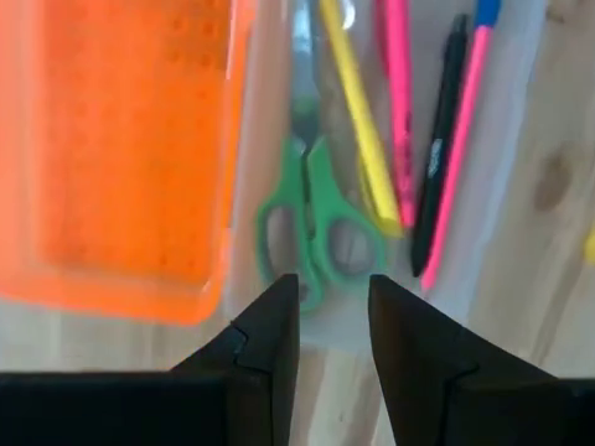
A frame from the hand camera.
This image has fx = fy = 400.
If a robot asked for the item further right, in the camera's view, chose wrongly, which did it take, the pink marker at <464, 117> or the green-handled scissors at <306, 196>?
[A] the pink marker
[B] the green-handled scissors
[B] the green-handled scissors
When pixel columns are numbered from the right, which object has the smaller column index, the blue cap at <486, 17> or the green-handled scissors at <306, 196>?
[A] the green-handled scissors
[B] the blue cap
[B] the blue cap
